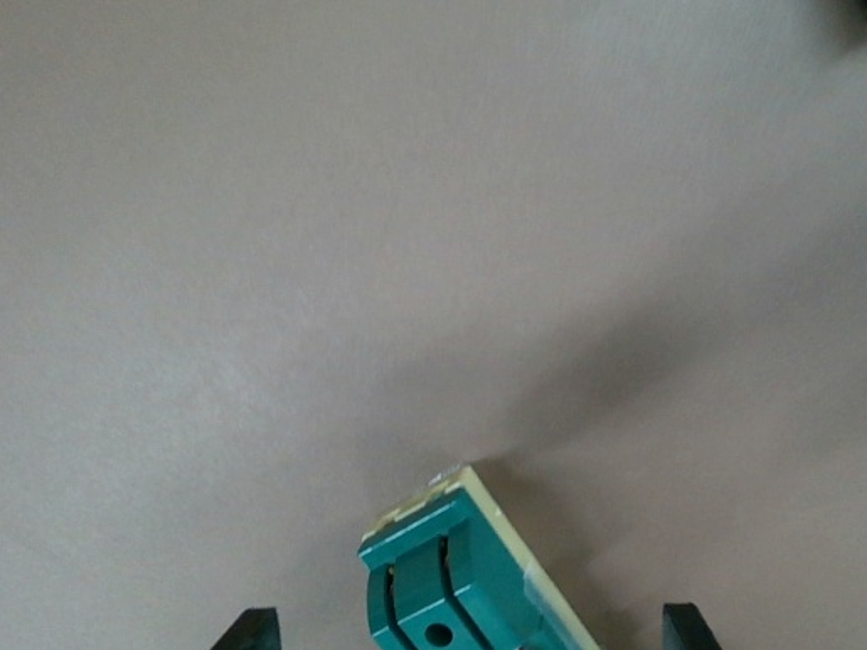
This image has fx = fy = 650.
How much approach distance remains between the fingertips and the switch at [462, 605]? Approximately 1.4 in
